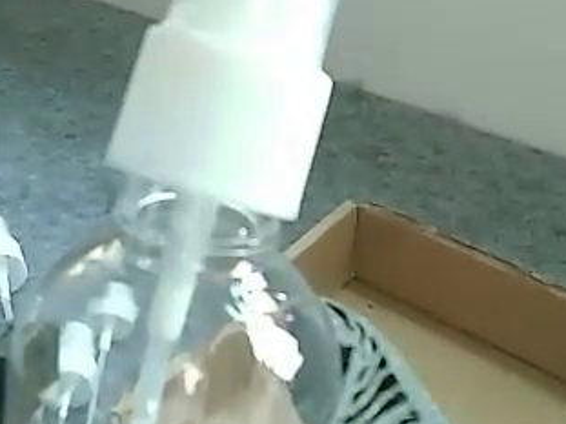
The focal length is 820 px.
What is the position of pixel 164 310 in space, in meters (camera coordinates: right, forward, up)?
(-0.014, 0.097, -0.012)

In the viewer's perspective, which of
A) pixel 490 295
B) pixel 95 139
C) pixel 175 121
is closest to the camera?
pixel 175 121

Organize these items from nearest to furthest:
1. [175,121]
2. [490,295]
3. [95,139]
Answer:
1. [175,121]
2. [490,295]
3. [95,139]

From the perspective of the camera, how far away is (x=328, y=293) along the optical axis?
0.371m

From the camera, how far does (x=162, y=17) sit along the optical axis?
59.2 centimetres

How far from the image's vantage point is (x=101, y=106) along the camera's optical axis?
0.488 m

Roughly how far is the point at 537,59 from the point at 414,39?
7.2 centimetres

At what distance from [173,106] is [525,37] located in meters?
0.410

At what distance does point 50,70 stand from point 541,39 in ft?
0.976

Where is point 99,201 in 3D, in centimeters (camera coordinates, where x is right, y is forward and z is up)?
(-9.4, 41.3, 0.5)

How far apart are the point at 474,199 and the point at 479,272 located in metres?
0.105

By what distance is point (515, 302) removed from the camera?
1.122 feet

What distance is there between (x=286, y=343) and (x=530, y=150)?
41.6 cm

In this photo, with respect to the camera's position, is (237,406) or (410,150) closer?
(237,406)

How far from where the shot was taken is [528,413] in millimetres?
330

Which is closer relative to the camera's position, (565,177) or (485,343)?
(485,343)

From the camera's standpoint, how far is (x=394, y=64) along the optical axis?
0.516 meters

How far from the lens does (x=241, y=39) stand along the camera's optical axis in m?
0.092

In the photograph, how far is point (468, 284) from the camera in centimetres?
35.1

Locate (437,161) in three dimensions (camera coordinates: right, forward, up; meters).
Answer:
(0.086, 0.471, 0.029)

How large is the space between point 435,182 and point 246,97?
1.218 feet

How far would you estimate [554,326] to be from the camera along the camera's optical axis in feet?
1.107
